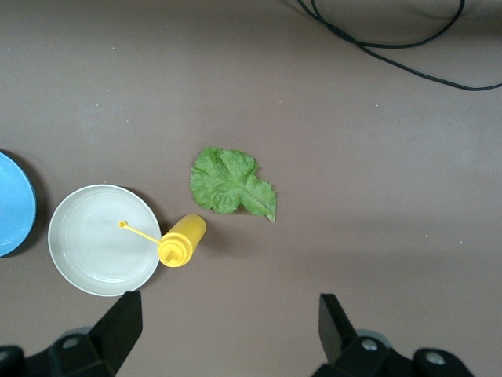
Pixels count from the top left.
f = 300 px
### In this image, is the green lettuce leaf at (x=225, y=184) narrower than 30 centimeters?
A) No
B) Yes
B)

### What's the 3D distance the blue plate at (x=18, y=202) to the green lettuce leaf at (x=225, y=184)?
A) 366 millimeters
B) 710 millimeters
A)

